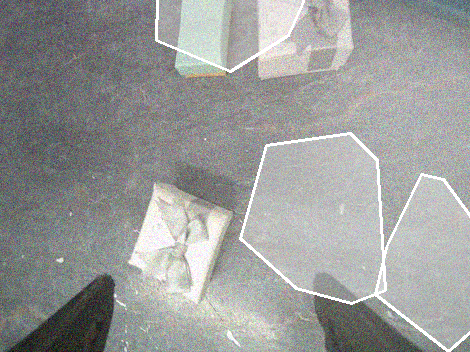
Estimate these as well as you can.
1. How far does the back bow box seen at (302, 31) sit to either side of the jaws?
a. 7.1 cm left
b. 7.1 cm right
b
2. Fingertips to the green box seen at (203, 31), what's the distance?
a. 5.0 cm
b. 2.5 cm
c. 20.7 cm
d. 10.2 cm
c
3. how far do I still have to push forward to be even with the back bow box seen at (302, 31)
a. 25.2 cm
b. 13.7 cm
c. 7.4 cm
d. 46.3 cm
b
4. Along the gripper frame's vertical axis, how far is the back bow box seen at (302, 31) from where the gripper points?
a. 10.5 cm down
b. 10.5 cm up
b
